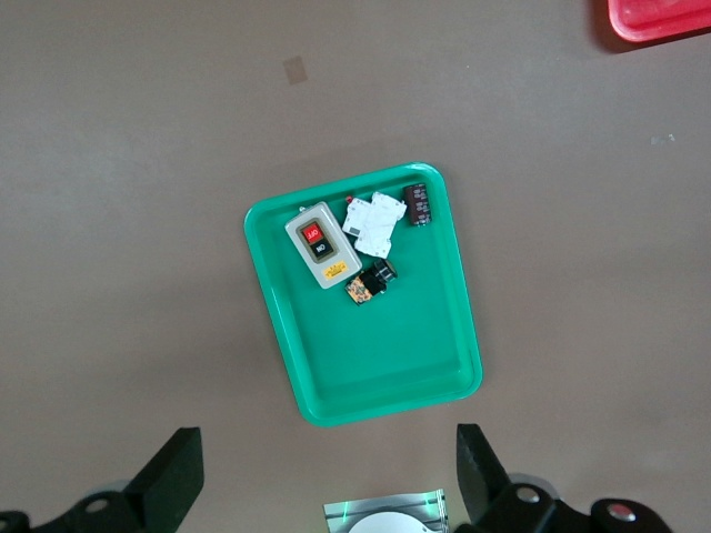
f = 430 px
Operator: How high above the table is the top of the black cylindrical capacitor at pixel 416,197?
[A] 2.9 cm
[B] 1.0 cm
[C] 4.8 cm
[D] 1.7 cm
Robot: A
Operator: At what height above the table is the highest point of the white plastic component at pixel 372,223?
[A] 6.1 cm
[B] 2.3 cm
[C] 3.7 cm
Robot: C
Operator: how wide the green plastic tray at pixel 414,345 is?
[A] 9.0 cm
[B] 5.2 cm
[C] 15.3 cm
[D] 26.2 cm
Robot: D
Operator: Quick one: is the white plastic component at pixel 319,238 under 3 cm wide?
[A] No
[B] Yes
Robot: A
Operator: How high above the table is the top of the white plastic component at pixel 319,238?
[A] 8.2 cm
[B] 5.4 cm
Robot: B
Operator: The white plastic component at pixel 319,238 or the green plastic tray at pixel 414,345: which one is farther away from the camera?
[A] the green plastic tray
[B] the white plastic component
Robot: A
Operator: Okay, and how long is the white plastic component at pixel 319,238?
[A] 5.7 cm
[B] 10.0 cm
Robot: B
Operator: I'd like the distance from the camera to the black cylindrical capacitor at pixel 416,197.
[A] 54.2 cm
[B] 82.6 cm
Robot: A
